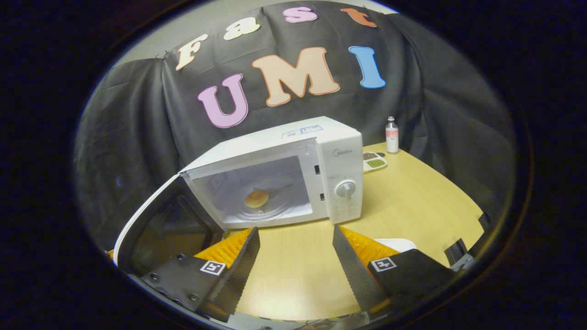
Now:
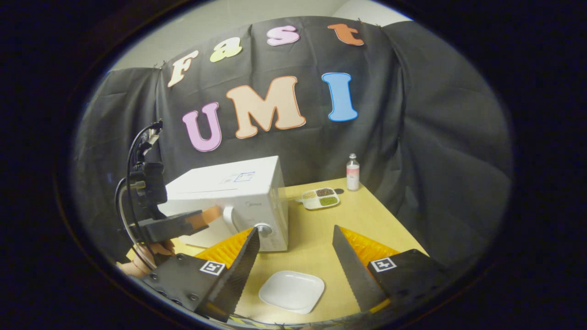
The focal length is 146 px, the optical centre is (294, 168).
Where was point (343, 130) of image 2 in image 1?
[374, 97]
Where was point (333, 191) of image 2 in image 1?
[376, 155]
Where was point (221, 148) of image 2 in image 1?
[247, 121]
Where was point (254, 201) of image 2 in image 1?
[344, 148]
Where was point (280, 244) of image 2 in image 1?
[356, 209]
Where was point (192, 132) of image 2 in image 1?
[211, 109]
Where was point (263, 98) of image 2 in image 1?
[294, 66]
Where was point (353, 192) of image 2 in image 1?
[394, 155]
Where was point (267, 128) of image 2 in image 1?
[300, 94]
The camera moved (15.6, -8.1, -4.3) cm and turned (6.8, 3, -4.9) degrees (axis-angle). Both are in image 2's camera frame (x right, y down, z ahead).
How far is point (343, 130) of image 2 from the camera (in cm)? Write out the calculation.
Match in image 1: (374, 97)
Lens distortion: too large to triangulate
Estimated depth ≈ 66.3 cm
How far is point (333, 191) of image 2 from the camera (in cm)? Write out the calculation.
Match in image 1: (376, 155)
Lens distortion: too large to triangulate
Estimated depth ≈ 63.2 cm
